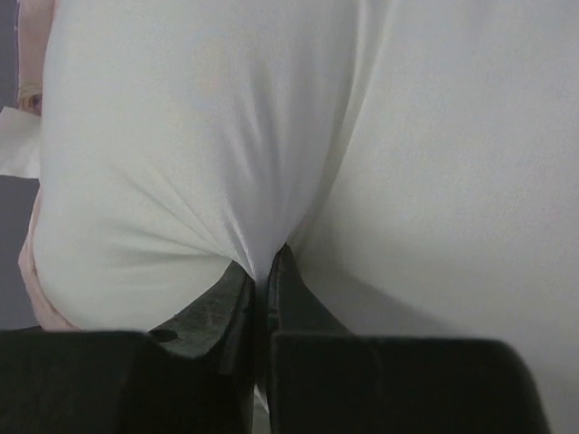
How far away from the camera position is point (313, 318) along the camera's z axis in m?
0.086

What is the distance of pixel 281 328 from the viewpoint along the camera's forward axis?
81mm

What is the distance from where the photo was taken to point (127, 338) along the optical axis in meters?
0.035

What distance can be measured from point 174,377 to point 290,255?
0.087m

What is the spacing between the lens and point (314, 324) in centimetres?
8.3

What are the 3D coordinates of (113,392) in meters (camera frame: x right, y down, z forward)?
(-0.013, 0.013, 0.032)

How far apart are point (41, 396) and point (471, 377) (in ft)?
0.104

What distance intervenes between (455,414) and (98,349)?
0.089ft

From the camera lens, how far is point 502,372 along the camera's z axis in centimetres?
3.4

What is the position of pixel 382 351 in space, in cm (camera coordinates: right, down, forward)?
(0.7, 1.1, 3.5)

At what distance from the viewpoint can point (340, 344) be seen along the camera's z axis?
0.035 meters

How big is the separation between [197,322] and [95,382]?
0.051 metres

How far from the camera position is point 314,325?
0.269 feet

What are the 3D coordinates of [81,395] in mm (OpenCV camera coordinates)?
(-15, 13, 32)

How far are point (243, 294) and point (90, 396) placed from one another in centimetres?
6.8

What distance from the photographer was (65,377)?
33 millimetres

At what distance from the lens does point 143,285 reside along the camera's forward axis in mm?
177
